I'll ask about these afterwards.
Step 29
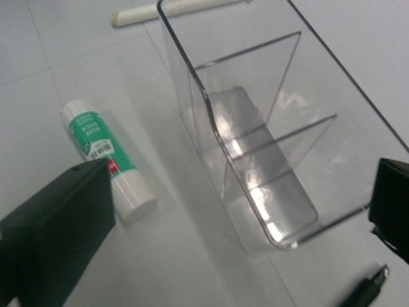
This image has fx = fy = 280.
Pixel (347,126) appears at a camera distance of 0.221 metres.
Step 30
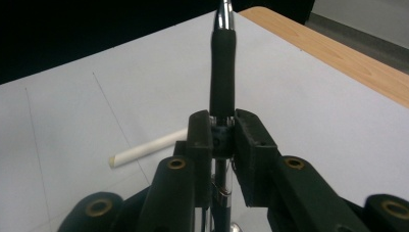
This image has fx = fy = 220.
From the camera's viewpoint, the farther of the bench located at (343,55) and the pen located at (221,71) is the bench.
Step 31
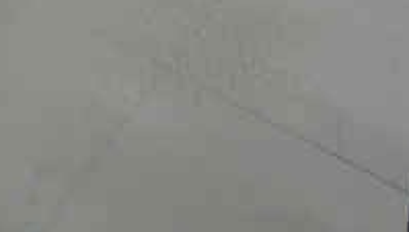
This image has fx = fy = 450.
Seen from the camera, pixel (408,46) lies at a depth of 0.215 metres.
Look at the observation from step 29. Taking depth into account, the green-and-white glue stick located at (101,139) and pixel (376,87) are 0.229 metres apart.
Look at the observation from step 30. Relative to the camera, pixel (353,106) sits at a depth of 0.275 metres.
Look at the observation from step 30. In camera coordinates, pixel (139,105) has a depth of 0.291 metres.
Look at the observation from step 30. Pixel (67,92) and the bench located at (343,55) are 0.441 metres apart.
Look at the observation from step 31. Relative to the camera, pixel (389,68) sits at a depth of 0.210 metres.
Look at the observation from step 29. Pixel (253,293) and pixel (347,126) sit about 0.147 metres from each other.
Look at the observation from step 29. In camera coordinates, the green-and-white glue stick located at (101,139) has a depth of 0.193 metres.
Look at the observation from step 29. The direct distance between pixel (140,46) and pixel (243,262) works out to 0.203 metres.
